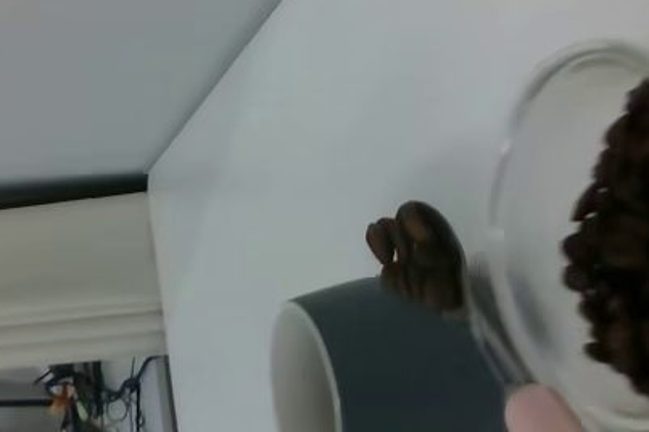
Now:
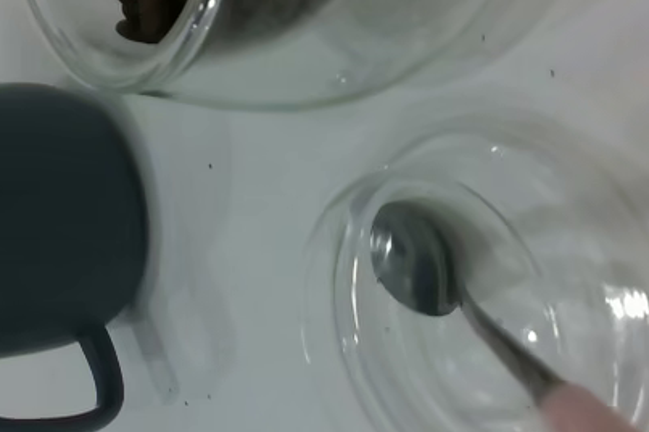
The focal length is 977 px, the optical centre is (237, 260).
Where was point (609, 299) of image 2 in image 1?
out of view
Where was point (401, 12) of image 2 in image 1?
out of view
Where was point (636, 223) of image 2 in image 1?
out of view
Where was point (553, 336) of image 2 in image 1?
out of view
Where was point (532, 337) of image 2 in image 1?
out of view
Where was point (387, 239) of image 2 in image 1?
out of view
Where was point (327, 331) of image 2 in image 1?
out of view
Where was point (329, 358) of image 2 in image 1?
out of view
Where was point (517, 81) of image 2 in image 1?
out of view
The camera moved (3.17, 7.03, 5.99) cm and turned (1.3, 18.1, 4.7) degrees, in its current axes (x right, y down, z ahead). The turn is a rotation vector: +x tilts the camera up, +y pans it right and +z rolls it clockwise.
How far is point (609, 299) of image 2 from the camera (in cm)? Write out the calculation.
Match in image 1: out of view, so can't triangulate
Estimated depth ≈ 19.7 cm
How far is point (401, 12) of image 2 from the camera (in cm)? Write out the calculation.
Match in image 1: out of view, so can't triangulate
Estimated depth ≈ 22.7 cm
